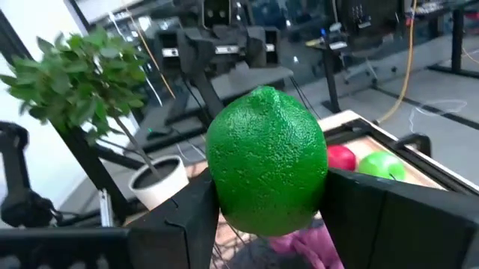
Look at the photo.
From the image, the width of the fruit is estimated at 4 cm.
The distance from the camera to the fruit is 9 cm.
